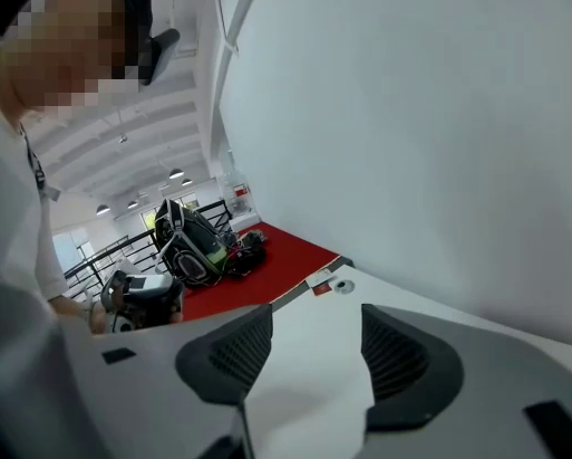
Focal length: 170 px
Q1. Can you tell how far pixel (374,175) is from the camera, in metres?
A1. Around 0.411 metres.

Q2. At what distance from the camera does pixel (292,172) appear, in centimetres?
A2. Pixel (292,172) sits about 82.6 centimetres away.

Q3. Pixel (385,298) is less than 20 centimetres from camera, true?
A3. no

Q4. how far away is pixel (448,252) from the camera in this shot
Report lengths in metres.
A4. 0.283 metres or so.

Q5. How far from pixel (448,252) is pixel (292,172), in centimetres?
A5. It's about 73.1 centimetres.

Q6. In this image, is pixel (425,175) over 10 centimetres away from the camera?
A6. yes

